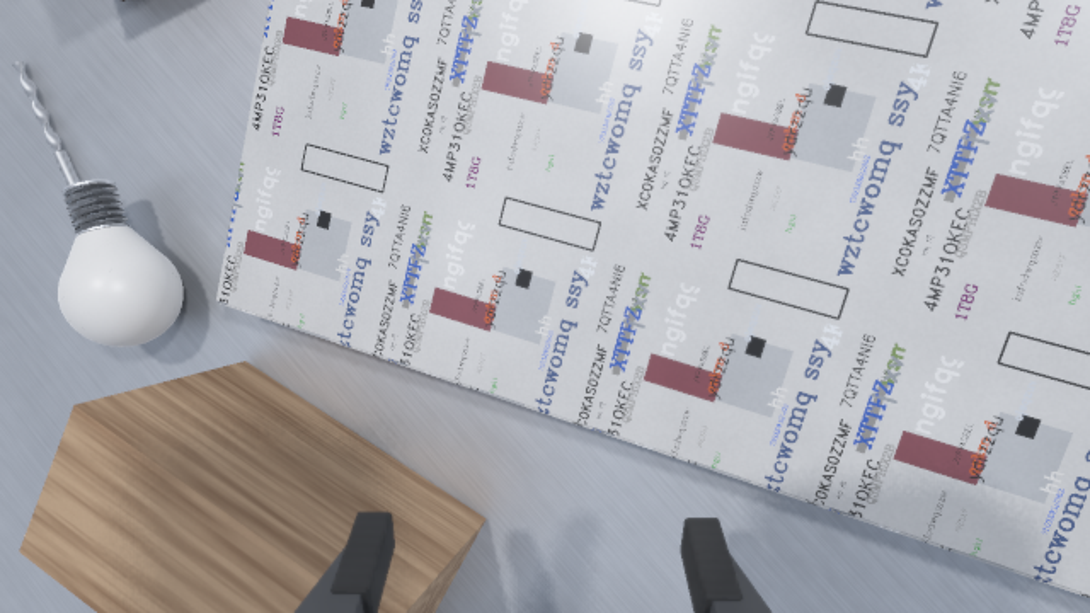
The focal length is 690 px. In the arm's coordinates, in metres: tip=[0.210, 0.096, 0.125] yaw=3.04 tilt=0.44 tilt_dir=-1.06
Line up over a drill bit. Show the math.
Drill bit: at (48, 130)
Where the gripper would land: (595, 443)
Offset right in the image: about -0.175 m
Offset up in the image: about 0.083 m
Image right, in the arm's axes = (cos(yaw), sin(yaw)) = (cos(3.04), sin(3.04)) = (-0.995, 0.101)
Image up, in the arm's axes = (-sin(yaw), cos(yaw)) = (-0.101, -0.995)
Move = offset right * image right + offset up * image up = -0.175 * (-0.995, 0.101) + 0.083 * (-0.101, -0.995) = (0.166, -0.100) m
Target = tip + move = (0.210, 0.096) + (0.166, -0.100) = (0.376, -0.004) m
Length of the move = sqrt(0.166^2 + (-0.100)^2) = 0.194 m
Lined up already (within 0.02 m)? 0.194 >= 0.02, so no
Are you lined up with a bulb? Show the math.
Bulb: at (114, 273)
Where the gripper would land: (595, 443)
Offset right in the image: about -0.128 m
Offset up in the image: about 0.041 m
Image right, in the arm's axes = (cos(yaw), sin(yaw)) = (cos(3.04), sin(3.04)) = (-0.995, 0.101)
Image up, in the arm's axes = (-sin(yaw), cos(yaw)) = (-0.101, -0.995)
Move = offset right * image right + offset up * image up = -0.128 * (-0.995, 0.101) + 0.041 * (-0.101, -0.995) = (0.123, -0.054) m
Target = tip + move = (0.210, 0.096) + (0.123, -0.054) = (0.333, 0.042) m
Length of the move = sqrt(0.123^2 + (-0.054)^2) = 0.134 m
Lined up (within 0.02 m)? 0.134 >= 0.02, so no
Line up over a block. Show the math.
Block: at (230, 503)
Where the gripper would land: (595, 443)
Offset right in the image: about -0.069 m
Offset up in the image: about -0.005 m
Image right, in the arm's axes = (cos(yaw), sin(yaw)) = (cos(3.04), sin(3.04)) = (-0.995, 0.101)
Image up, in the arm's axes = (-sin(yaw), cos(yaw)) = (-0.101, -0.995)
Move = offset right * image right + offset up * image up = -0.069 * (-0.995, 0.101) + (-0.005) * (-0.101, -0.995) = (0.069, -0.002) m
Target = tip + move = (0.210, 0.096) + (0.069, -0.002) = (0.279, 0.094) m
Length of the move = sqrt(0.069^2 + (-0.002)^2) = 0.069 m
Lined up already (within 0.02 m)? 0.069 >= 0.02, so no
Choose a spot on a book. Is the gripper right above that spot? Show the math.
Book: at (711, 235)
Where the gripper would land: (595, 443)
Offset right in the image: about 0.028 m
Offset up in the image: about 0.055 m
Image right, in the arm's axes = (cos(yaw), sin(yaw)) = (cos(3.04), sin(3.04)) = (-0.995, 0.101)
Image up, in the arm's axes = (-sin(yaw), cos(yaw)) = (-0.101, -0.995)
Move = offset right * image right + offset up * image up = 0.028 * (-0.995, 0.101) + 0.055 * (-0.101, -0.995) = (-0.033, -0.052) m
Target = tip + move = (0.210, 0.096) + (-0.033, -0.052) = (0.177, 0.044) m
Length of the move = sqrt((-0.033)^2 + (-0.052)^2) = 0.062 m
Lined up (within 0.02 m)? 0.062 >= 0.02, so no
